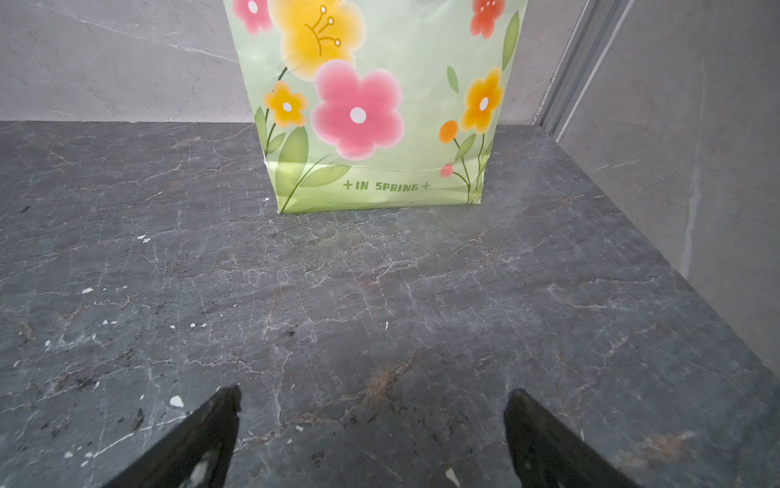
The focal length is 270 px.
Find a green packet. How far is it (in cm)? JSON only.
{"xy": [375, 82], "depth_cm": 18.2}
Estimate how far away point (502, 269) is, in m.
0.231
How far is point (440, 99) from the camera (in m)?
0.196
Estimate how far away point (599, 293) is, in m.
0.218
